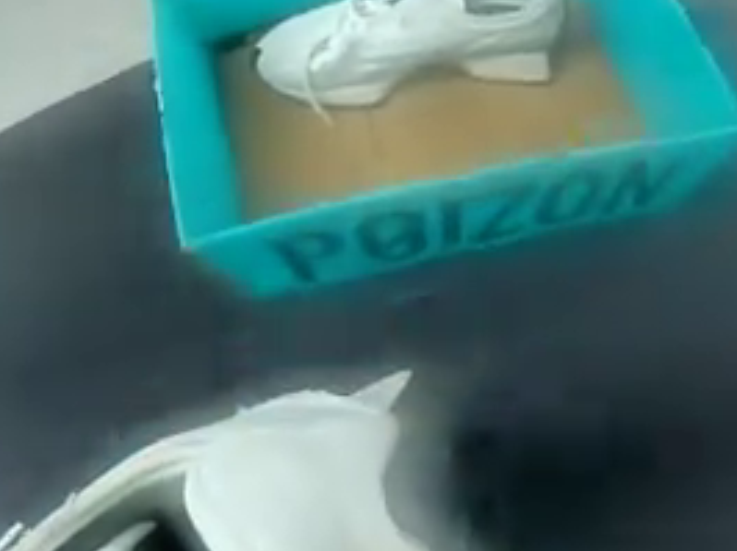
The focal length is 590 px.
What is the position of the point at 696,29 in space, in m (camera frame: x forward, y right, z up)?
(0.540, 0.367, 0.288)

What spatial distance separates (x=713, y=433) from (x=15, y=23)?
232.3 centimetres

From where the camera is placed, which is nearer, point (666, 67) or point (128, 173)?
point (666, 67)

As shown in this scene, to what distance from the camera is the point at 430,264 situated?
1.647 ft

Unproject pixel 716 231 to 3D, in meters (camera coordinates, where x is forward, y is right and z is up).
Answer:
(0.481, 0.326, 0.053)

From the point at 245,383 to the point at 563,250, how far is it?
0.301 meters

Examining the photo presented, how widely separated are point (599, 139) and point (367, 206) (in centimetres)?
27.3

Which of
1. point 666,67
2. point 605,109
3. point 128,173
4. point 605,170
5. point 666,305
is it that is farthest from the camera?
point 128,173

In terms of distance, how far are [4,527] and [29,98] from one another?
62.63 inches

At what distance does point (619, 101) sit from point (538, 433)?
324 mm

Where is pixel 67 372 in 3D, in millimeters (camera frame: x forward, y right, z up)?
(517, -295, -89)

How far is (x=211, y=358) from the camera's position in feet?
1.648

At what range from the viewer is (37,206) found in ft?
1.881

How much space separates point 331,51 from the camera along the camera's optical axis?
1.553 feet

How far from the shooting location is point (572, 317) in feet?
1.563

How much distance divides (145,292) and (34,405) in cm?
16.9

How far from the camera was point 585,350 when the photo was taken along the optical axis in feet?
1.535

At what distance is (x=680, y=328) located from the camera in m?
0.462

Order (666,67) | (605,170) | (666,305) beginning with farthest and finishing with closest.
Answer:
(666,305) > (666,67) > (605,170)

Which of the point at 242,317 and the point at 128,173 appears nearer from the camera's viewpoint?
the point at 242,317

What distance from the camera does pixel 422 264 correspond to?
50.2 cm

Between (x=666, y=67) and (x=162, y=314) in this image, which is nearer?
(x=666, y=67)

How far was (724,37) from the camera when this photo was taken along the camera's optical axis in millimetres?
535
